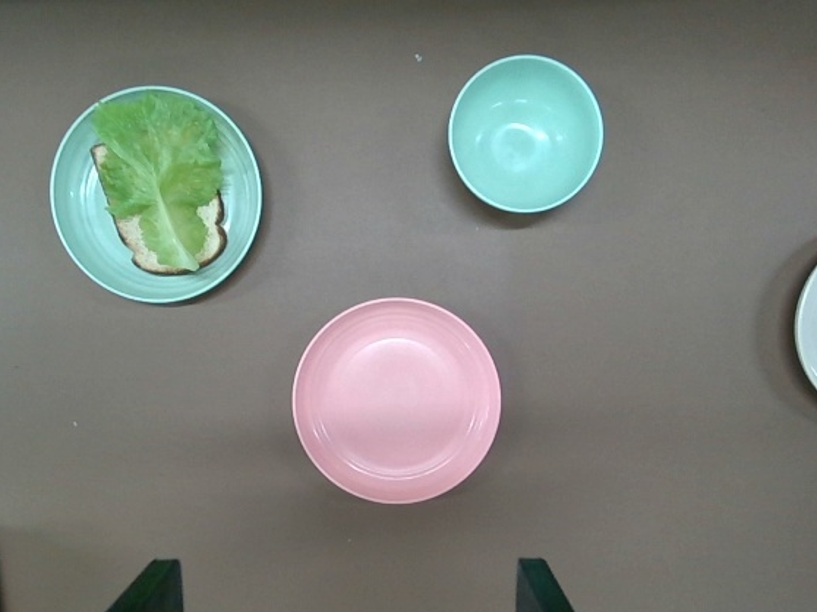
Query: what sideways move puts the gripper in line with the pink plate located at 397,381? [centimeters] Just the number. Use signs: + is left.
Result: -2
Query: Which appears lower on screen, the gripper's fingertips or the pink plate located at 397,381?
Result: the gripper's fingertips
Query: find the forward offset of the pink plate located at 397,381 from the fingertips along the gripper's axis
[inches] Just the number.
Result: 16
